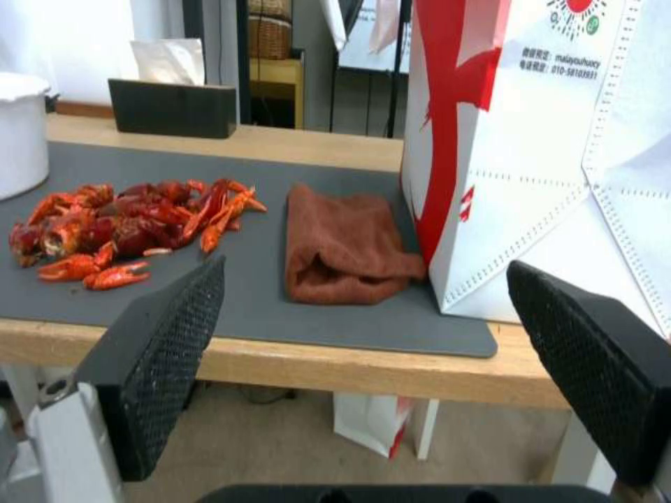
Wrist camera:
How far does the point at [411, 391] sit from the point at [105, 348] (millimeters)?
222

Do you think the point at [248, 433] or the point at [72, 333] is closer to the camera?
point at [72, 333]

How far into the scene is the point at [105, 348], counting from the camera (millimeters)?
72

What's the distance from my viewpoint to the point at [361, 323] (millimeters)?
280

